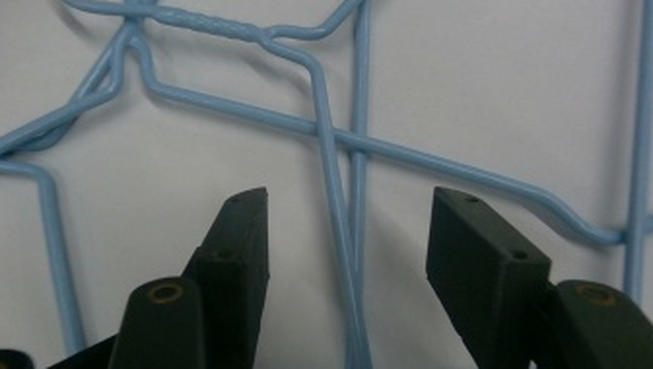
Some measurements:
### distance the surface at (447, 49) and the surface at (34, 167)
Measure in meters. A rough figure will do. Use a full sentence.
The surface at (447, 49) and the surface at (34, 167) sit about 0.14 m from each other.

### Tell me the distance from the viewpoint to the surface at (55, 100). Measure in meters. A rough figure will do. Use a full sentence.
The camera sees the surface at (55, 100) at a depth of 0.14 m.

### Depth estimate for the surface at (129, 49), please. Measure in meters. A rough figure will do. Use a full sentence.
The distance from the camera to the surface at (129, 49) is 0.15 m.

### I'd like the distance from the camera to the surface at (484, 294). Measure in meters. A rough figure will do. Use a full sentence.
The distance between the lens and the surface at (484, 294) is 0.08 m.

